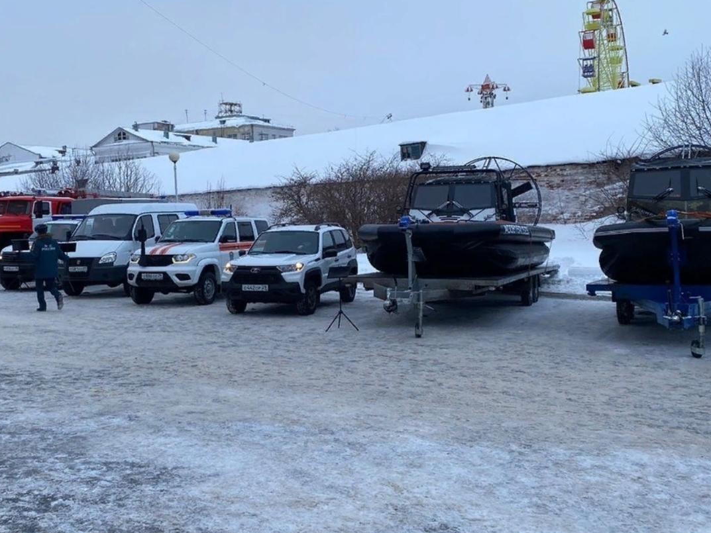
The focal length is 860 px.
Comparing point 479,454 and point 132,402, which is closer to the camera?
point 479,454

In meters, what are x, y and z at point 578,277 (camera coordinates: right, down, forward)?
(4.69, 0.22, 18.70)

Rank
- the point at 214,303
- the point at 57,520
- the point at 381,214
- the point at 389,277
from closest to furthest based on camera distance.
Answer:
1. the point at 57,520
2. the point at 389,277
3. the point at 214,303
4. the point at 381,214

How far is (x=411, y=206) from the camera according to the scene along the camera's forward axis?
15629 millimetres

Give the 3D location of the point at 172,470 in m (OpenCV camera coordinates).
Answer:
(-1.27, 1.42, 6.00)

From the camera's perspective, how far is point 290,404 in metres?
8.13

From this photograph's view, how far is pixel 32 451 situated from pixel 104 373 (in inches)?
130

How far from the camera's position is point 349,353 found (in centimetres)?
1129

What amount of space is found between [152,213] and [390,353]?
34.1 feet

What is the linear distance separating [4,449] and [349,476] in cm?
267

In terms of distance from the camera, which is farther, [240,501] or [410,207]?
[410,207]

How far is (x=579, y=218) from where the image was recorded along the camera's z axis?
28472 millimetres

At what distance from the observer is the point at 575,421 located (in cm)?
761

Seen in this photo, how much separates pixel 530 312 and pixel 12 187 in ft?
156

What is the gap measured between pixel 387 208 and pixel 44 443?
20.1 meters

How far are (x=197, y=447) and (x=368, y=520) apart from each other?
6.41 ft

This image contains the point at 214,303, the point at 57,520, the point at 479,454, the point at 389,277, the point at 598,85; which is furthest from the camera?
the point at 598,85

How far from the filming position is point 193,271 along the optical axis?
16968 millimetres

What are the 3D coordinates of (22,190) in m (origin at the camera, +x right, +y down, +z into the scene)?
(-19.40, -4.41, 48.93)

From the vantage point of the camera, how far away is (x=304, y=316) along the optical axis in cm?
1554

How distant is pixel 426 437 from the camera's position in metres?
6.96

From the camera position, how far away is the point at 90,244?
18.9m

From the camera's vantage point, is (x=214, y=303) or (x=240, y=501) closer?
(x=240, y=501)
